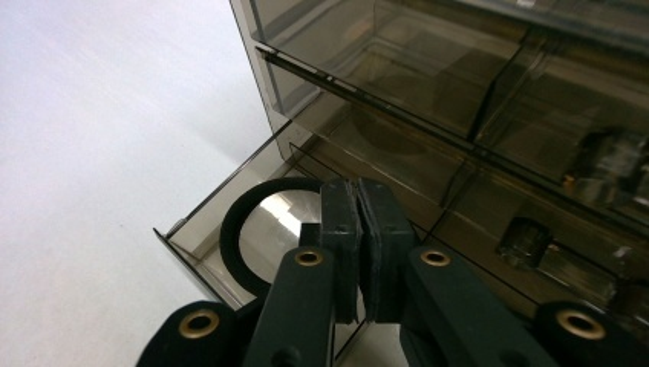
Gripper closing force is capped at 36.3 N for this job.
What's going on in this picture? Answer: A black two-fingered gripper is held over a tinted transparent drawer unit on a white surface, with a dark-rimmed round object beside its fingers.
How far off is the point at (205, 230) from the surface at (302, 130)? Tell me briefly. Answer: Straight line: 59 mm.
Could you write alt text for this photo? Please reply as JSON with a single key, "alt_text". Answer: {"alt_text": "A black robot gripper in front of a smoky, see-through drawer unit on a white surface"}
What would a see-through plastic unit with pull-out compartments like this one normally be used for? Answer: It is normally used for storing and sorting small items.
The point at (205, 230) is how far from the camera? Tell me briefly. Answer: Roughly 139 mm.
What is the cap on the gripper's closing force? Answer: The closing force is capped at 36.3 N.
